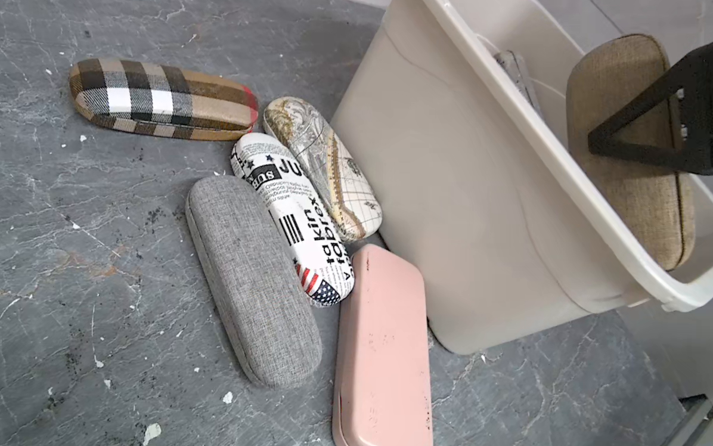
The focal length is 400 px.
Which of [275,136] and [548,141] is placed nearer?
[548,141]

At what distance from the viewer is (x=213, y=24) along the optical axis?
18.11 inches

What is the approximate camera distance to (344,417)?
269mm

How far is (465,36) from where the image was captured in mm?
312

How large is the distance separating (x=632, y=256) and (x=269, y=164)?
246 millimetres

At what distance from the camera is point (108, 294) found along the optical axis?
0.773 ft

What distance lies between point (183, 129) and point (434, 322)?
278 mm

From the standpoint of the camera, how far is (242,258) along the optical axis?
27.2 centimetres

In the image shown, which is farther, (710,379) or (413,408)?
(710,379)

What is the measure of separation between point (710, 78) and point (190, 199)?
0.321 m

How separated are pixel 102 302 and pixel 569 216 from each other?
1.003 ft

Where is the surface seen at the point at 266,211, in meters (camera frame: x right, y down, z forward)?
(-0.072, -0.008, 0.313)

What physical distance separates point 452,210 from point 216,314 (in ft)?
0.678

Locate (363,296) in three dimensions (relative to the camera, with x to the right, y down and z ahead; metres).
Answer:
(0.004, 0.056, 0.325)

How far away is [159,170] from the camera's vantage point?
0.312 m

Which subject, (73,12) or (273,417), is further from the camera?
(73,12)

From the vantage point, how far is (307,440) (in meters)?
0.266

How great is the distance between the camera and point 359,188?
1.275 feet

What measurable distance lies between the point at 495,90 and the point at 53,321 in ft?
1.044

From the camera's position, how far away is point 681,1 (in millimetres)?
618

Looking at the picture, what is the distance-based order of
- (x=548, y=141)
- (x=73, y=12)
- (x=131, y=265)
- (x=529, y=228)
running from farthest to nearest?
1. (x=73, y=12)
2. (x=529, y=228)
3. (x=548, y=141)
4. (x=131, y=265)

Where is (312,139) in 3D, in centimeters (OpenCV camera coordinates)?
(-4.5, -7.4, 39.0)

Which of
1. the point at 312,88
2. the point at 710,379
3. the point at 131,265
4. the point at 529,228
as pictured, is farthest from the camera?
the point at 710,379
